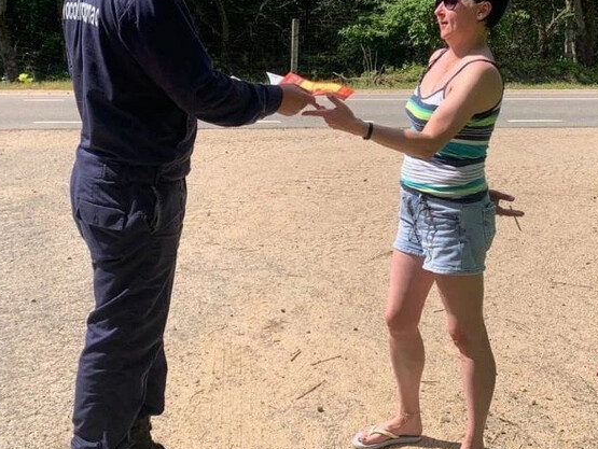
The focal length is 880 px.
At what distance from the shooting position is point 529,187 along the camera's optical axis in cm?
831

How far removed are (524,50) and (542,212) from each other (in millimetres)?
18867

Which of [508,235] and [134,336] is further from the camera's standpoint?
[508,235]

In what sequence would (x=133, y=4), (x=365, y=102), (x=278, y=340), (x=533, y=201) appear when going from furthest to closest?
(x=365, y=102) → (x=533, y=201) → (x=278, y=340) → (x=133, y=4)

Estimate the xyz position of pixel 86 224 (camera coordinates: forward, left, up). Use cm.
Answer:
(277, 66, 0)

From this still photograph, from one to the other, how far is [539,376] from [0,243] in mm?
3766

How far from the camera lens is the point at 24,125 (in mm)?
12116

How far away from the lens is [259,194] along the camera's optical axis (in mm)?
7926

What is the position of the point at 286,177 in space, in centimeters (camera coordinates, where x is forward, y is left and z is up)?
(863, 13, 47)

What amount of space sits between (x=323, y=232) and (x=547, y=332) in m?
2.27

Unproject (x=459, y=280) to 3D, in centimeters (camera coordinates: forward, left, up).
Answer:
(314, -56, -19)

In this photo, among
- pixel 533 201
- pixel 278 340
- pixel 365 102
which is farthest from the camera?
pixel 365 102

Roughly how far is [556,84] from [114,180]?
2002 cm

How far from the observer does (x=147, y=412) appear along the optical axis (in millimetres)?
3229

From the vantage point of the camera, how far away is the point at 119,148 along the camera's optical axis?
2711 millimetres

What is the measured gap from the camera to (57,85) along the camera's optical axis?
19.0 m

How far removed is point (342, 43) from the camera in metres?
25.8

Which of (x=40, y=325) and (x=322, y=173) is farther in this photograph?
(x=322, y=173)

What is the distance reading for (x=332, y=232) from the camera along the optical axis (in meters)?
6.72

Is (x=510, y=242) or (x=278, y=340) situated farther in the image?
(x=510, y=242)

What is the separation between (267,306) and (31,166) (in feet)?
15.7

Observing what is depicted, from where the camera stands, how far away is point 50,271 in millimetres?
5627

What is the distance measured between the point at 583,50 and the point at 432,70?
23767mm
